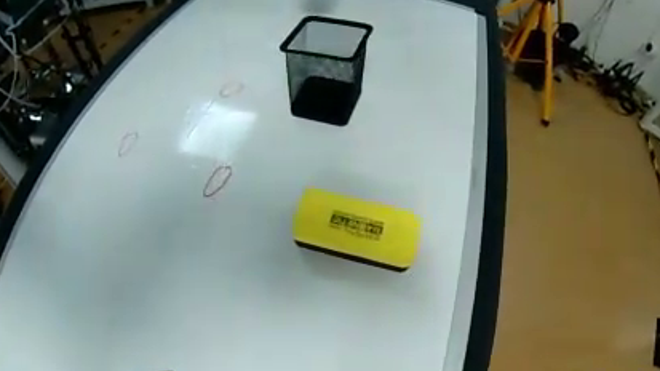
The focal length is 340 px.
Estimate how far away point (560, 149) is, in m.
1.497
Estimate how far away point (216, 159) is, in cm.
33.7
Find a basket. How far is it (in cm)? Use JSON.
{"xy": [339, 39], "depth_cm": 32.7}
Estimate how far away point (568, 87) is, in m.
1.761
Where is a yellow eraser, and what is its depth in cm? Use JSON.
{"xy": [339, 226], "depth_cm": 28.9}
